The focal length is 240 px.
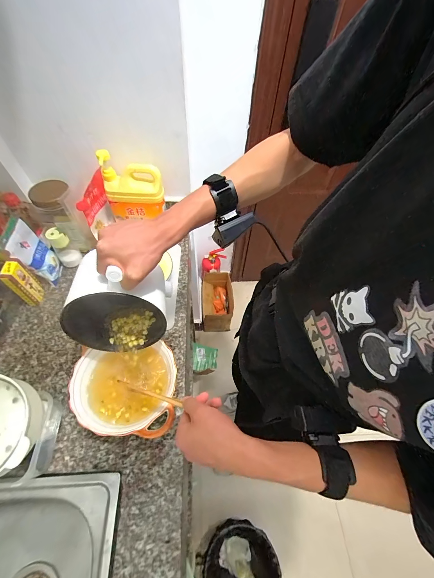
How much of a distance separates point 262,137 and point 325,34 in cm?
31.7

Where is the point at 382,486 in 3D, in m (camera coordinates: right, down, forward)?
(0.177, 0.211, 0.243)

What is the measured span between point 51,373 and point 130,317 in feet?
0.78

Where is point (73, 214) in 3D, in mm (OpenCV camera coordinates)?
(-365, -185, 628)

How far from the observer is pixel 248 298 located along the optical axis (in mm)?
1670

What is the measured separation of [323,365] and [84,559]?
61.9cm

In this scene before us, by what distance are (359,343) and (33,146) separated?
83.8 centimetres

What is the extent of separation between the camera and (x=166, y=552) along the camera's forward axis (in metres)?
0.37

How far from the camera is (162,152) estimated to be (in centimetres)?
66.5

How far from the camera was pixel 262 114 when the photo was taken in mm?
926

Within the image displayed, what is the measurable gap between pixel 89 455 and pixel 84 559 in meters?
0.22

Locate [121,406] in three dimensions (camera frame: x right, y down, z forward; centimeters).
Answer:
(-19.0, 23.6, 46.2)

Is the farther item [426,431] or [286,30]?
[286,30]

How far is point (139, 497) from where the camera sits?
0.41 metres

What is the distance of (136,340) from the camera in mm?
476

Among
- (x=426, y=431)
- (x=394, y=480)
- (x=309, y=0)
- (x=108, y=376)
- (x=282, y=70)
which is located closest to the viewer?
(x=426, y=431)

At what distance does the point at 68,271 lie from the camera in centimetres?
69.6

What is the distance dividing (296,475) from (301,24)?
1108mm

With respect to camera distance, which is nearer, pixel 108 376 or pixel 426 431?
pixel 426 431

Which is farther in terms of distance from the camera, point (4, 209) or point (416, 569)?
point (416, 569)

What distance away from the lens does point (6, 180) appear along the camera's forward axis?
0.65 meters

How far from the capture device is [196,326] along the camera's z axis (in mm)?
1419

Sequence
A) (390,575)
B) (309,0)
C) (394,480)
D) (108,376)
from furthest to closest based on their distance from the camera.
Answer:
(390,575) > (309,0) > (108,376) > (394,480)
